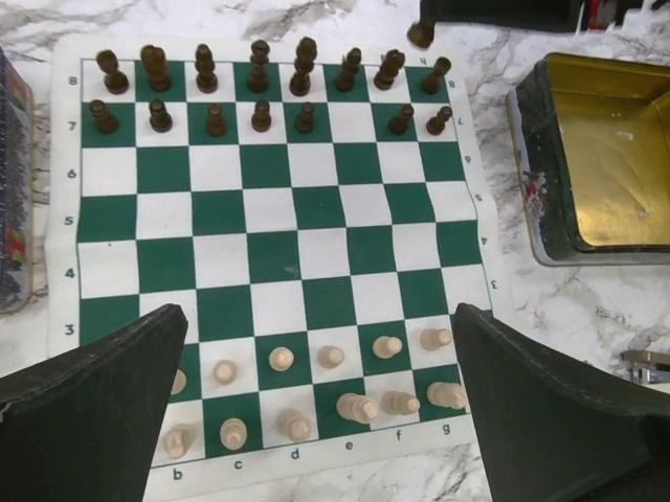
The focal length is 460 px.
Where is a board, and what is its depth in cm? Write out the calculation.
Location: (315, 240)
Opposite edges: (48, 265), (504, 277)
Apparent span = √((504 - 48)² + (277 - 265)²) = 456 px
Real span ≈ 33.3 cm
Distance = focal length · real span / apparent span = 460 · 33.3 / 456 = 33.6 cm
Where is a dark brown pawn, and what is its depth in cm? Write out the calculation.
Location: (106, 122)
Opposite edges: (90, 102), (113, 132)
Apparent span = √((113 - 90)² + (132 - 102)²) = 38 px
Real span ≈ 2.5 cm
Distance = focal length · real span / apparent span = 460 · 2.5 / 38 = 30.3 cm
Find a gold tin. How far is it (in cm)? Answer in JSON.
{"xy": [633, 199], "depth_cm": 41.8}
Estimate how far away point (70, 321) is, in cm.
29.2
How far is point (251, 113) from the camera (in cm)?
35.7
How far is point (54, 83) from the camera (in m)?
0.329
